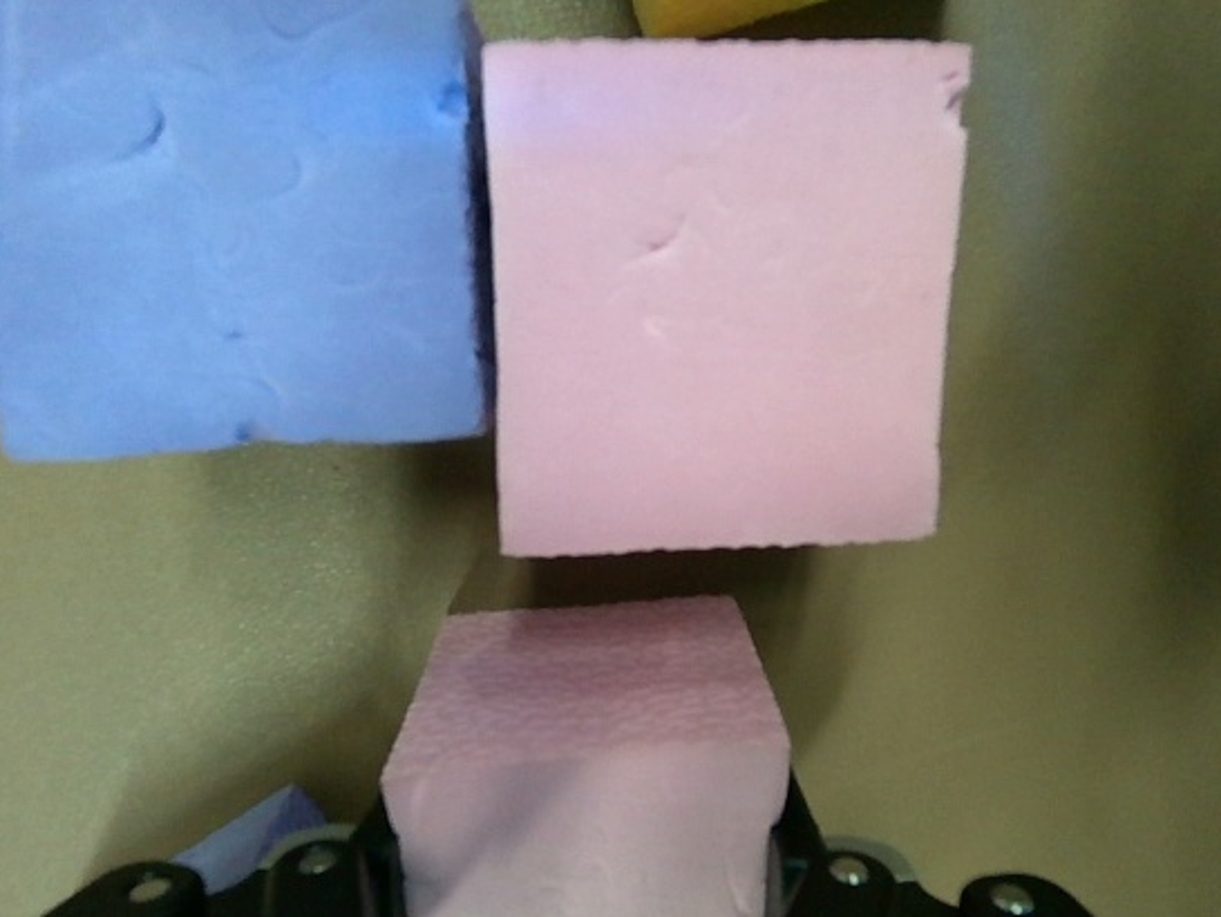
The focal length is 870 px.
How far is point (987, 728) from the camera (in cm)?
19.5
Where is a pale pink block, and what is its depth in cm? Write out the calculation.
Position in the image: (584, 779)
Endpoints: (387, 805), (781, 805)
Span in pixels = 781 - 387 = 394 px
Real span ≈ 5.6 cm
Depth = focal length × real span / span in pixels = 870 × 5.6 / 394 = 12.4 cm
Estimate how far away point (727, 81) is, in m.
0.103
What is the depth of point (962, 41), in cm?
16.3
